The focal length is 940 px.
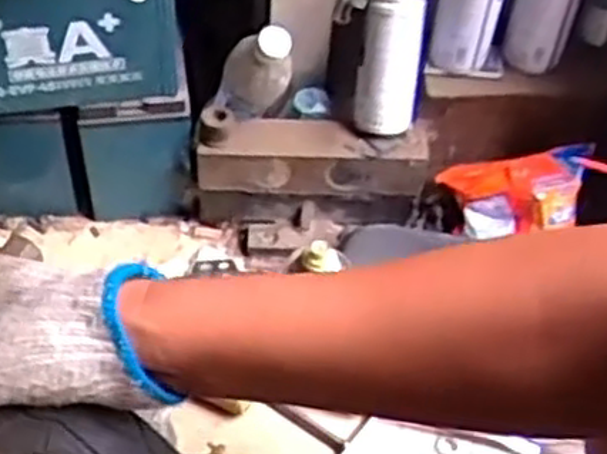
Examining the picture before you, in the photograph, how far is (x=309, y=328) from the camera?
1.379 feet

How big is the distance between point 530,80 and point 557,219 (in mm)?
153

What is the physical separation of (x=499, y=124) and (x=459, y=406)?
70.4cm

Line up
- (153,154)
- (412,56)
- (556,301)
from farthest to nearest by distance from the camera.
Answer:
(153,154), (412,56), (556,301)

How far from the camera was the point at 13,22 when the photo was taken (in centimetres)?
88.2

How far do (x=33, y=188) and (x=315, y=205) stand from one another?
327mm

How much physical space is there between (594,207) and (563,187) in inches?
1.58

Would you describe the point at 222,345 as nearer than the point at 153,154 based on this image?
Yes

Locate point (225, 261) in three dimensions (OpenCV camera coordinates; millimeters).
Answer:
(-87, 38, 1058)

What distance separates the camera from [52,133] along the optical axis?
3.316 ft

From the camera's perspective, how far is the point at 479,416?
0.443 m

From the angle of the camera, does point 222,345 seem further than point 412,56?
No

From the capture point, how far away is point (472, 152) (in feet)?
3.745

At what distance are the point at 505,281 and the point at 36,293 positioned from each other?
0.210 meters

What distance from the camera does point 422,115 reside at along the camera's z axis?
1104 millimetres

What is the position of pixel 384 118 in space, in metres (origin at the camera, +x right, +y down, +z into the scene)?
(0.083, -0.112, 1.034)

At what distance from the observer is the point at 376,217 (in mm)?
1100

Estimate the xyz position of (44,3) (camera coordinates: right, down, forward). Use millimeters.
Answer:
(-238, -205, 873)

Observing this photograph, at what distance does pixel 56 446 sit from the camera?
45.0 centimetres

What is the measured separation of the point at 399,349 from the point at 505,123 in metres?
0.724

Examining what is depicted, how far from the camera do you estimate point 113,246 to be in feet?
3.581

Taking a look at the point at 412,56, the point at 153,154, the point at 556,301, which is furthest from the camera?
the point at 153,154
